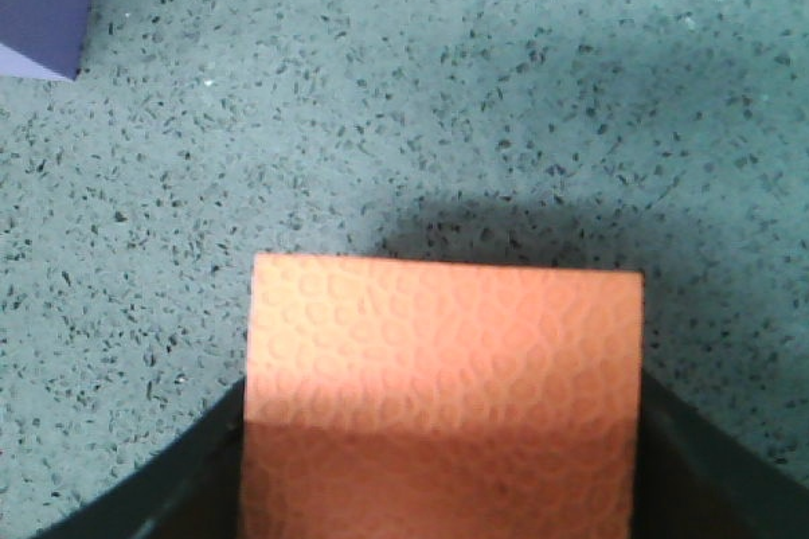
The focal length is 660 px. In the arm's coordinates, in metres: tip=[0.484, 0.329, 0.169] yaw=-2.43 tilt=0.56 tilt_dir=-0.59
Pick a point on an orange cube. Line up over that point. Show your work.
Orange cube: at (442, 418)
Where the gripper would land: (442, 416)
Error right in the image ~ 0.005 m
Error up in the image ~ 0.002 m
Image right, in the arm's axes = (cos(yaw), sin(yaw)) = (cos(-2.43), sin(-2.43)) = (-0.757, -0.653)
Image up, in the arm's axes = (-sin(yaw), cos(yaw)) = (0.653, -0.757)
Move = error right * image right + error up * image up = 0.005 * (-0.757, -0.653) + 0.002 * (0.653, -0.757) = (-0.002, -0.005) m
Goal = tip + move = (0.484, 0.329) + (-0.002, -0.005) = (0.482, 0.324) m
Length of the move = sqrt((-0.002)**2 + (-0.005)**2) = 0.005 m
Lined up before moving (within 0.02 m)? 0.005 < 0.02, so yes
